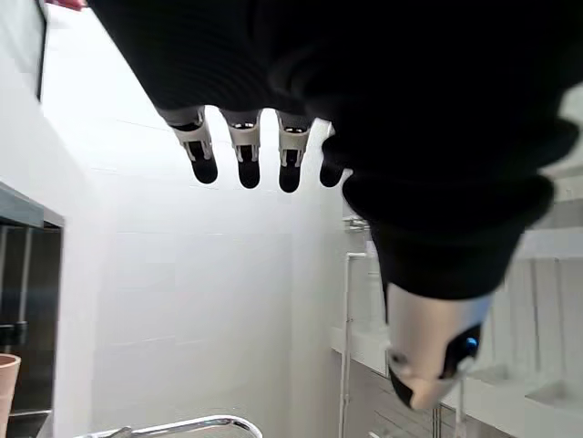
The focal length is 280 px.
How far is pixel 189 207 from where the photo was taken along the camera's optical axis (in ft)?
6.267

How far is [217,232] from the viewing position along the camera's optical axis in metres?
1.943

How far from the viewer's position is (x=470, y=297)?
0.204ft

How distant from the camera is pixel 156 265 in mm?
1814

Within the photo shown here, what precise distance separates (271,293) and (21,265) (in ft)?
5.110

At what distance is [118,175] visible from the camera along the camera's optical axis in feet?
6.051

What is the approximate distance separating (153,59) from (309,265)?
2.080 meters

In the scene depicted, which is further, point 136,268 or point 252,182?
point 136,268

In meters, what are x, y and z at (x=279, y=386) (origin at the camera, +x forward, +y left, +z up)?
(1.981, 0.107, -1.046)

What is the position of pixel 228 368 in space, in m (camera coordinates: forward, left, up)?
(1.885, 0.441, -0.873)

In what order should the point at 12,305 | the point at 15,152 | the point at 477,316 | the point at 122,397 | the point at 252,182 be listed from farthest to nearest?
the point at 122,397, the point at 12,305, the point at 15,152, the point at 252,182, the point at 477,316

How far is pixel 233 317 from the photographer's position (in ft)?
6.311

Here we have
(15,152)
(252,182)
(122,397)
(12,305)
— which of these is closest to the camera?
(252,182)

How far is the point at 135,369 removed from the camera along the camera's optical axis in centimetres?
172.7

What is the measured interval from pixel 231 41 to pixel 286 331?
209.5 cm

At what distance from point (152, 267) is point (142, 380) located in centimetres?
68.6

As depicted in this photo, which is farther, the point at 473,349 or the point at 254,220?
the point at 254,220

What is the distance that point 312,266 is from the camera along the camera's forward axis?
7.005 ft

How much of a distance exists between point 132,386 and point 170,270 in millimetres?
717

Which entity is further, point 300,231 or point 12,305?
point 300,231

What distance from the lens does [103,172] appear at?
1837 millimetres

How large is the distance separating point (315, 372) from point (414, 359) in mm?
2219

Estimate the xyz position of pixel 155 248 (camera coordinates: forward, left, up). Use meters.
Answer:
(1.825, 0.897, -0.075)
